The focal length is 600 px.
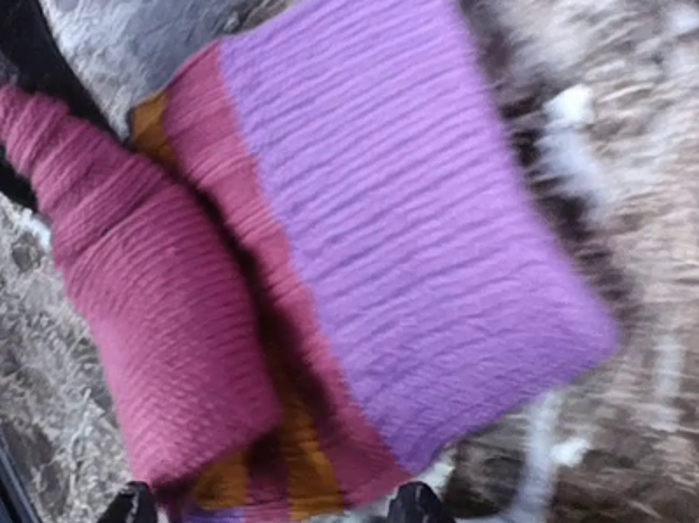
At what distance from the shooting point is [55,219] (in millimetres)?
91

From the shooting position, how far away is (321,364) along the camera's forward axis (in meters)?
0.090

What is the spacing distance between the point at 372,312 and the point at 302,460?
28 mm

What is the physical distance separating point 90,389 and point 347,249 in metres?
0.094

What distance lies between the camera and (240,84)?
96 mm

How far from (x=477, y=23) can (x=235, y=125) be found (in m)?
0.046

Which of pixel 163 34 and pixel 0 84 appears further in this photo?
pixel 163 34

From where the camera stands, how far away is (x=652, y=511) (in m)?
0.080

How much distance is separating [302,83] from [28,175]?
48 mm

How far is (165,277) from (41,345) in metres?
0.094

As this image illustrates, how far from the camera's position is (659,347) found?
8.2 centimetres

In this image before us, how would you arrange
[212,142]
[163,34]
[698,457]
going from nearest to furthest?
[698,457] < [212,142] < [163,34]

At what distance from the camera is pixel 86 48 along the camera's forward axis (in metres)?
0.154

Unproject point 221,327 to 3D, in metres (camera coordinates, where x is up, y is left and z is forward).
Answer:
(-0.010, 0.019, 0.089)

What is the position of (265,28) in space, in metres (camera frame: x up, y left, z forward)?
(0.039, 0.013, 0.095)

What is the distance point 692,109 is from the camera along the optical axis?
8.1 centimetres

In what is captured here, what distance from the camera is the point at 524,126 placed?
0.311 feet

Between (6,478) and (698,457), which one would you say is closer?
(698,457)

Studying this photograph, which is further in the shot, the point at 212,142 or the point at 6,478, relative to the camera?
the point at 6,478

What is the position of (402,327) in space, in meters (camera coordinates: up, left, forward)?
(-0.009, -0.008, 0.086)

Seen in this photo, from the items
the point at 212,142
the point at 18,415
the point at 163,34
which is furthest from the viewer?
the point at 18,415

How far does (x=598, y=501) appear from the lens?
0.277ft

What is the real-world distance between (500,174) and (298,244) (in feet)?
0.105
